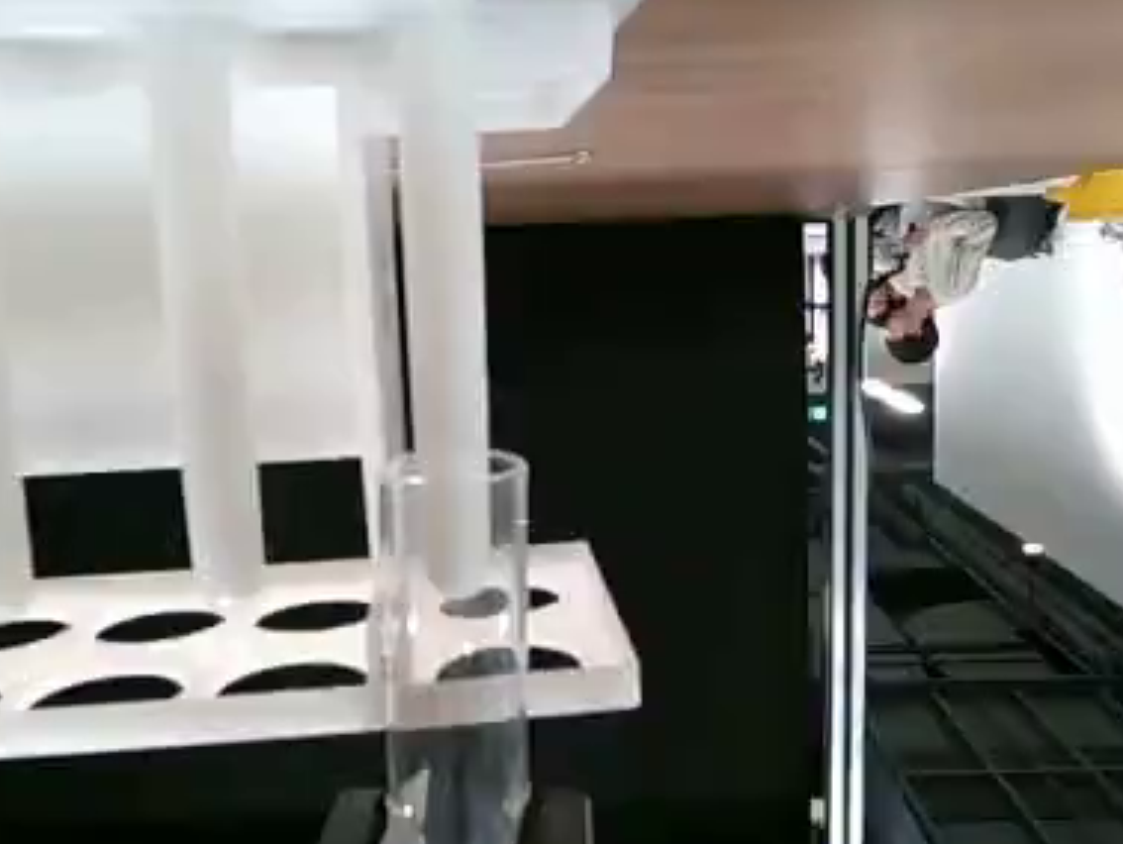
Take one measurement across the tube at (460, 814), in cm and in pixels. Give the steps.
Actual size ≈ 1.6 cm
Endpoints: (387, 814), (521, 814)
Apparent size = 521 − 387 = 134 px
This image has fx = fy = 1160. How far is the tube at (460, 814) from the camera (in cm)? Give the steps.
Depth = focal length × actual size / apparent size = 1160 × 1.6 / 134 = 13.9 cm
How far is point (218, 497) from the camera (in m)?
0.158
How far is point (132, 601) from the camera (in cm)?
21.1
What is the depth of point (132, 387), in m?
0.178
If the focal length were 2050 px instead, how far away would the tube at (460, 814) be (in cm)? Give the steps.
Depth = focal length × actual size / apparent size = 2050 × 1.6 / 134 = 24.5 cm
